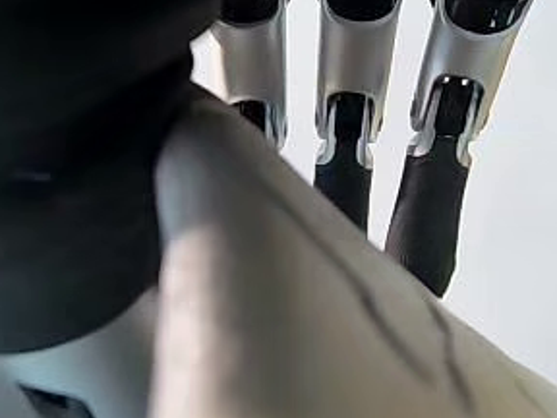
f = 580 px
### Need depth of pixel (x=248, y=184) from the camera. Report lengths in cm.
5.7 centimeters

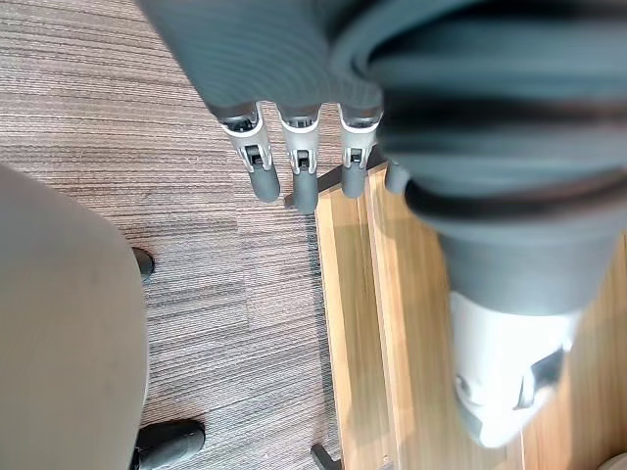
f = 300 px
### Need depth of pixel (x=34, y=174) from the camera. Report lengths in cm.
42.7 centimeters

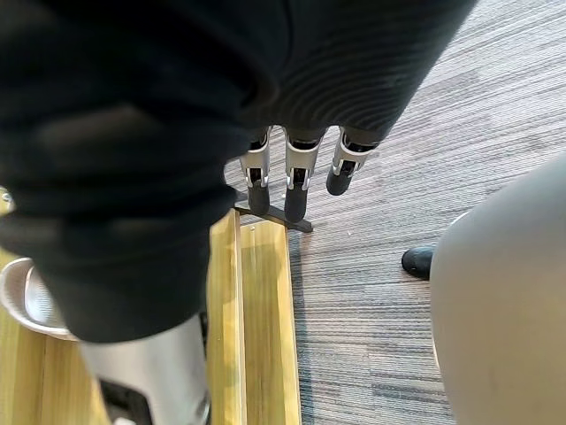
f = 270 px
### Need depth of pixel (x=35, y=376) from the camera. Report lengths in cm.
36.6 centimeters

